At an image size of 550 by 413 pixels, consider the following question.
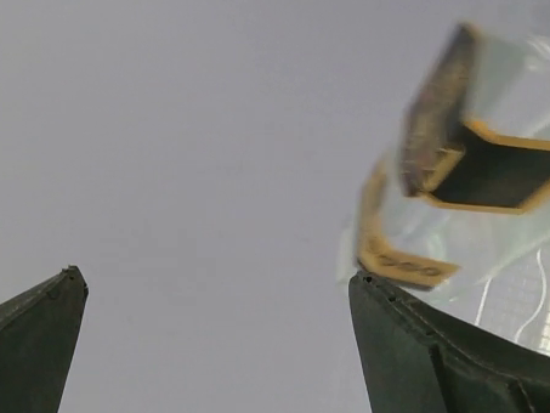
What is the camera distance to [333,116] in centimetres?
61.7

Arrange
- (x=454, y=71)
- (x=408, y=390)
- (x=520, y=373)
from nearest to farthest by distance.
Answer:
1. (x=520, y=373)
2. (x=408, y=390)
3. (x=454, y=71)

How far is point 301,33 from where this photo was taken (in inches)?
24.51

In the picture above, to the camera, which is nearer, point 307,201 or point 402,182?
point 402,182

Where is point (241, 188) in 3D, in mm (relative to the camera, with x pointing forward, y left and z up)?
(591, 43, 21)

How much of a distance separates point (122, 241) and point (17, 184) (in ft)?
0.474

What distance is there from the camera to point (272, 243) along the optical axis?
1.932ft

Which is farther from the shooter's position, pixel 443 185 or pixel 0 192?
pixel 0 192

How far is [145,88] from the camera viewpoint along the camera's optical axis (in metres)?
0.587

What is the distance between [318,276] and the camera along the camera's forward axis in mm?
592

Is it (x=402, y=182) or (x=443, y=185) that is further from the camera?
(x=402, y=182)

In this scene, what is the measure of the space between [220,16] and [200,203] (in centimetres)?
24.1

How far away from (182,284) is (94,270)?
108 mm

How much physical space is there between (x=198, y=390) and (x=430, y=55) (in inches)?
20.43

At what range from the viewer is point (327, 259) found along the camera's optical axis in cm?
59.6

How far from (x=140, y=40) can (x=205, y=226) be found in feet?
0.813

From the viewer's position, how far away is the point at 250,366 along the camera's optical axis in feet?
1.867

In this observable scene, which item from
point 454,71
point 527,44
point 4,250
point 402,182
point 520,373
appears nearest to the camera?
point 520,373

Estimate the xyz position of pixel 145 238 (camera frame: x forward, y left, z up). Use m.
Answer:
(0.568, 0.158, -0.039)

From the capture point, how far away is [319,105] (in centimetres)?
61.6

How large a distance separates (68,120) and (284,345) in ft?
1.252

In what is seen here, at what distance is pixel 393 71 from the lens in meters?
0.634

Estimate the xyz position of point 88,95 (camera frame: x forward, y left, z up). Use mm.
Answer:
(574, 231, 137)
